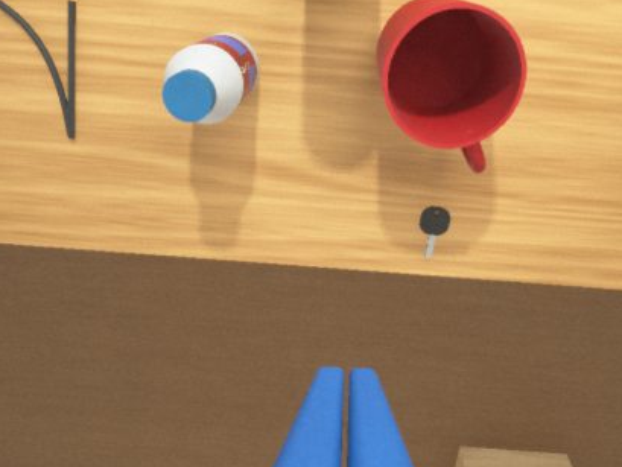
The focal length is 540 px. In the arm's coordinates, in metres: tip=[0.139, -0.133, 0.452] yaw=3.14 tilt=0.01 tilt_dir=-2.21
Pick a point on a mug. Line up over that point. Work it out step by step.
Mug: at (450, 73)
Spot straight below the gripper: (352, 65)
Error right in the picture ≈ 0.078 m
Error up in the picture ≈ -0.006 m
Picture right, in the arm's axes = (cos(yaw), sin(yaw)) = (cos(3.14), sin(3.14)) = (-1.000, 0.002)
Picture up, in the arm's axes = (-sin(yaw), cos(yaw)) = (-0.002, -1.000)
Move = error right · picture right + error up · picture up = 0.078 · (-1.000, 0.002) + (-0.006) · (-0.002, -1.000) = (-0.078, 0.006) m
Goal = tip + move = (0.139, -0.133) + (-0.078, 0.006) = (0.061, -0.127) m
Length of the move = √((-0.078)² + 0.006²) = 0.078 m
Lined up already (within 0.02 m)? 0.078 ≥ 0.02, so no
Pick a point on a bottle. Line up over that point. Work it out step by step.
Bottle: at (210, 78)
Spot straight below the gripper: (352, 65)
Error right in the picture ≈ -0.088 m
Error up in the picture ≈ 0.006 m (as if seen from straight overhead; perspective puts the point's pixel below the landing spot)
Picture right, in the arm's axes = (cos(yaw), sin(yaw)) = (cos(3.14), sin(3.14)) = (-1.000, 0.002)
Picture up, in the arm's axes = (-sin(yaw), cos(yaw)) = (-0.002, -1.000)
Move = error right · picture right + error up · picture up = -0.088 · (-1.000, 0.002) + 0.006 · (-0.002, -1.000) = (0.088, -0.006) m
Goal = tip + move = (0.139, -0.133) + (0.088, -0.006) = (0.227, -0.139) m
Length of the move = √(0.088² + (-0.006)²) = 0.088 m
Lined up already (within 0.02 m)? 0.088 ≥ 0.02, so no
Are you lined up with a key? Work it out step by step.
Key: at (434, 225)
Spot straight below the gripper: (352, 65)
Error right in the picture ≈ 0.076 m
Error up in the picture ≈ -0.138 m
Picture right, in the arm's axes = (cos(yaw), sin(yaw)) = (cos(3.14), sin(3.14)) = (-1.000, 0.002)
Picture up, in the arm's axes = (-sin(yaw), cos(yaw)) = (-0.002, -1.000)
Move = error right · picture right + error up · picture up = 0.076 · (-1.000, 0.002) + (-0.138) · (-0.002, -1.000) = (-0.076, 0.138) m
Goal = tip + move = (0.139, -0.133) + (-0.076, 0.138) = (0.063, 0.005) m
Length of the move = √((-0.076)² + 0.138²) = 0.158 m
Lined up (within 0.02 m)? 0.158 ≥ 0.02, so no
